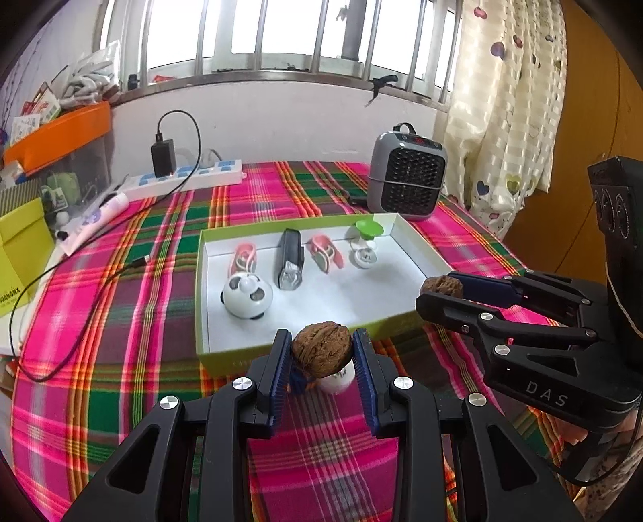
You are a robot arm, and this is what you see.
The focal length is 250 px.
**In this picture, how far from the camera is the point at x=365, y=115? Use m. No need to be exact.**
0.55 meters

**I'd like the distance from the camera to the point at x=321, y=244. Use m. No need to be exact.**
0.26 meters

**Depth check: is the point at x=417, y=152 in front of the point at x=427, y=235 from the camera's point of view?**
yes

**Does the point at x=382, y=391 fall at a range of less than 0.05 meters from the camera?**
no

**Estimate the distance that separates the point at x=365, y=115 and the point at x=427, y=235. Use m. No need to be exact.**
0.42 meters

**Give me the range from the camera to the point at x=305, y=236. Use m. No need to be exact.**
0.28 meters

